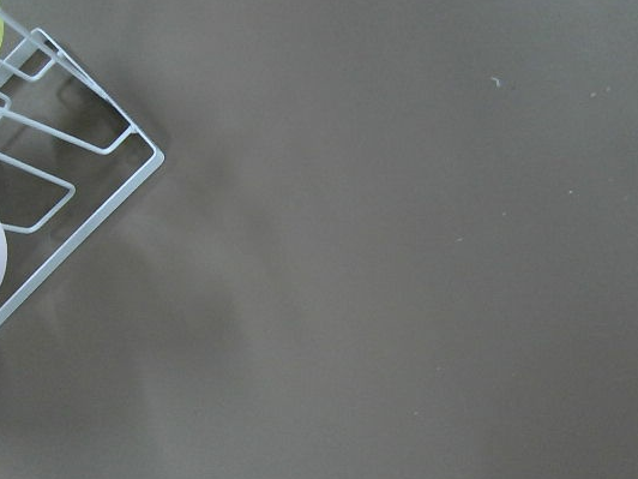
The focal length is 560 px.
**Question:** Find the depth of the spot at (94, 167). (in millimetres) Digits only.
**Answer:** 383

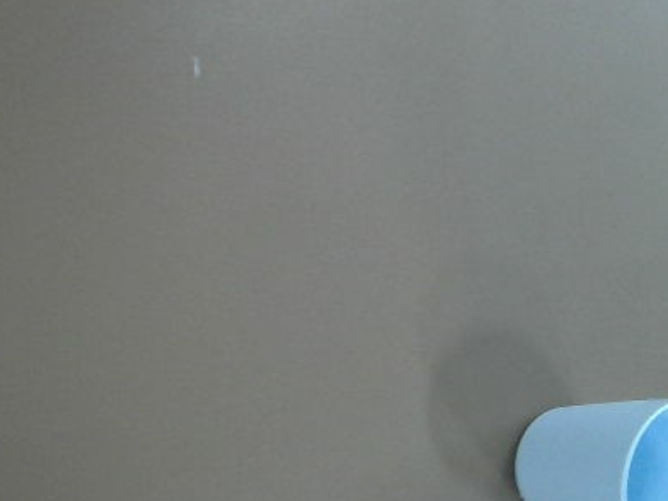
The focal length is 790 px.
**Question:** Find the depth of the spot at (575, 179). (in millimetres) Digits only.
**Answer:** 426

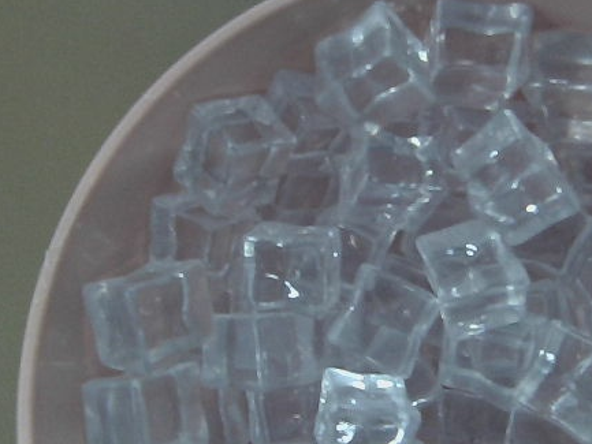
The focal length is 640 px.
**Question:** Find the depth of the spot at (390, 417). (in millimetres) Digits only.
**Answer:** 168

